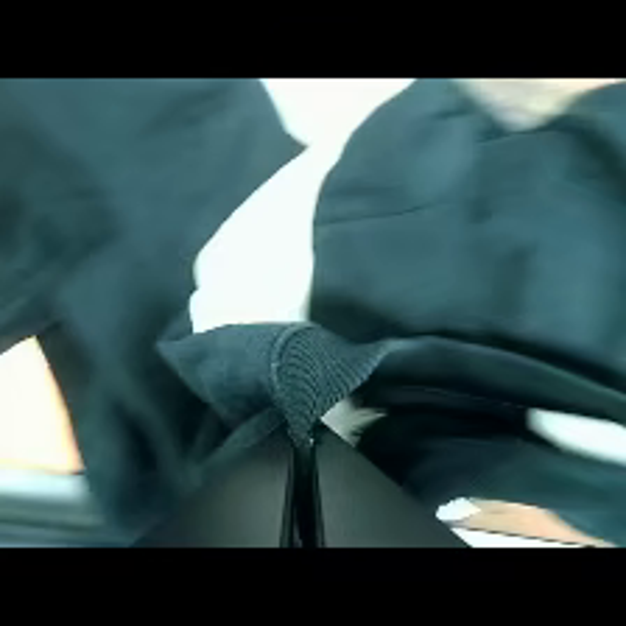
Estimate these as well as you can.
range to the surface at (29, 283):
29.6 cm
measured depth of the surface at (26, 381):
31.1 cm
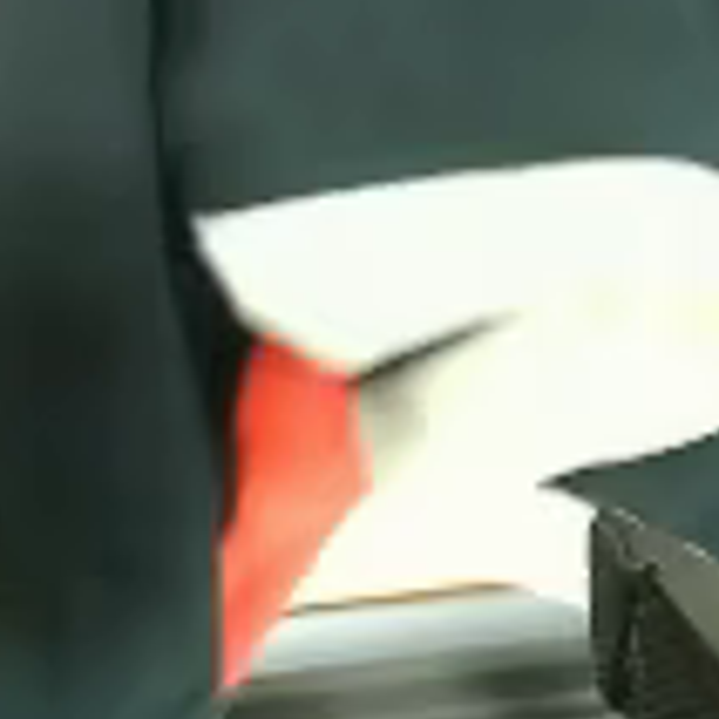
range to the surface at (274, 640):
32.7 cm
measured depth of the surface at (322, 695):
33.3 cm
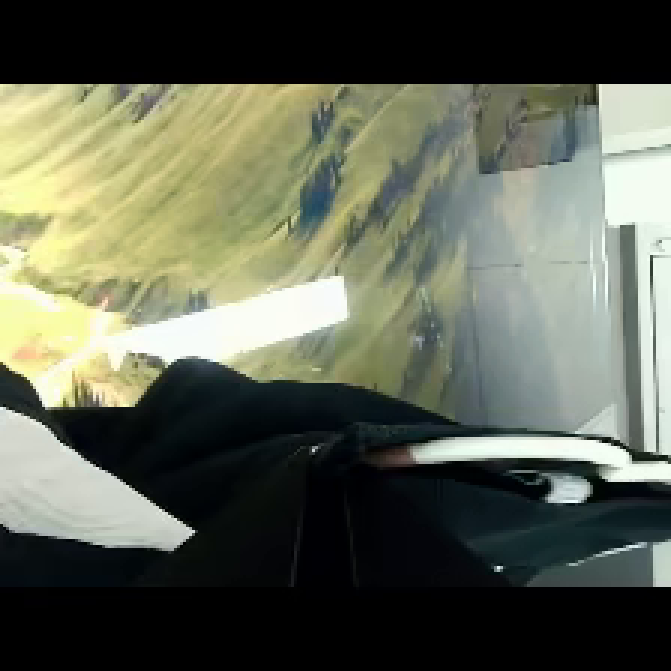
range to the surface at (492, 372):
75.4 cm
measured depth of the surface at (178, 247):
47.0 cm
